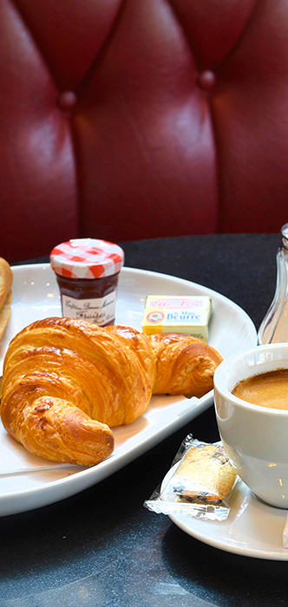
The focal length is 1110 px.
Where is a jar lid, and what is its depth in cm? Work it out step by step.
Location: (87, 258)
Edge pixels: (50, 259), (123, 258)
Size in pixels = sqrt((123 - 50)^2 + (259 - 258)^2) = 73 px
Physical size: about 4.2 cm
Distance from the camera = focal length * physical size / size in pixels = 1110 * 4.2 / 73 = 63.9 cm
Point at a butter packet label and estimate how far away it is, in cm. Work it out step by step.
Location: (177, 315)
Edge pixels: (144, 314), (210, 316)
Size in pixels = sqrt((210 - 144)^2 + (316 - 314)^2) = 66 px
Physical size: about 3.9 cm
Distance from the camera = focal length * physical size / size in pixels = 1110 * 3.9 / 66 = 65.6 cm
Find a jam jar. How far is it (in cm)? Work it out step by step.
Location: (88, 278)
Edge pixels: (81, 238), (95, 323)
Size in pixels = sqrt((95 - 81)^2 + (323 - 238)^2) = 86 px
Physical size: about 4.9 cm
Distance from the camera = focal length * physical size / size in pixels = 1110 * 4.9 / 86 = 63.2 cm
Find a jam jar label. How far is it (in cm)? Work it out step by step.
Location: (91, 309)
Edge pixels: (62, 307), (114, 310)
Size in pixels = sqrt((114 - 62)^2 + (310 - 307)^2) = 52 px
Physical size: about 3.0 cm
Distance from the camera = focal length * physical size / size in pixels = 1110 * 3.0 / 52 = 64.0 cm
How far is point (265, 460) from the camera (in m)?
0.467
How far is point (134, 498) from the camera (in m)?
0.507
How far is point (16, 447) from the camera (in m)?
0.535
